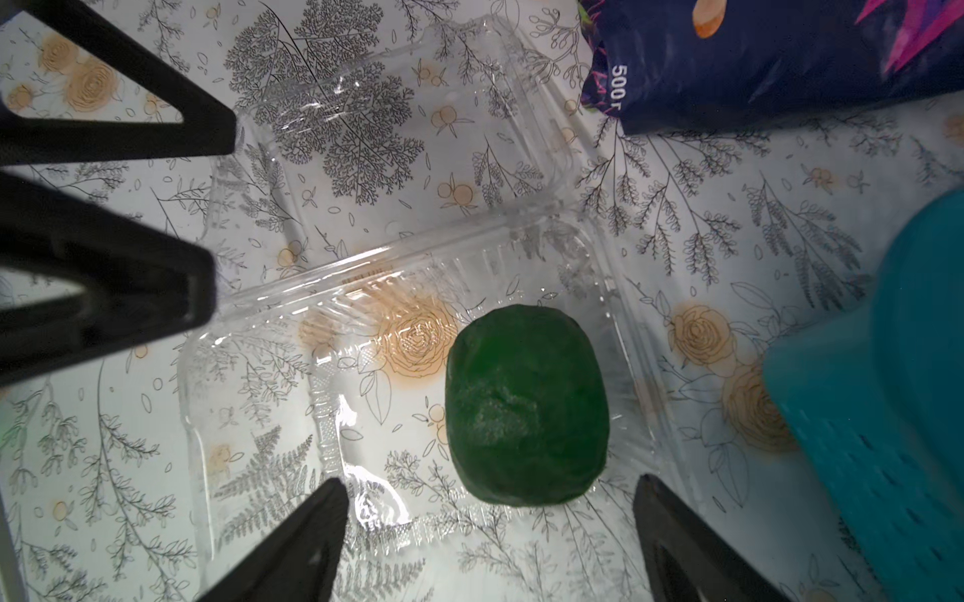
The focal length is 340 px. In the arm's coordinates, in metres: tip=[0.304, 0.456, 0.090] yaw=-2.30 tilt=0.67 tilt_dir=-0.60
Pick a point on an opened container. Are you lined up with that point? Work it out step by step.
Opened container: at (261, 390)
Spot straight below the gripper: (491, 485)
Error right in the picture ≈ -0.130 m
Error up in the picture ≈ 0.023 m
Picture right, in the arm's axes = (cos(yaw), sin(yaw)) = (cos(-2.30), sin(-2.30)) = (-0.666, -0.746)
Picture up, in the arm's axes = (-sin(yaw), cos(yaw)) = (0.746, -0.666)
Move = error right * picture right + error up * picture up = -0.130 * (-0.666, -0.746) + 0.023 * (0.746, -0.666) = (0.104, 0.082) m
New position = tip + move = (0.304, 0.456) + (0.104, 0.082) = (0.408, 0.538) m
Length of the move = sqrt(0.104^2 + 0.082^2) = 0.132 m
Lined up (within 0.02 m)? 0.132 >= 0.02, so no
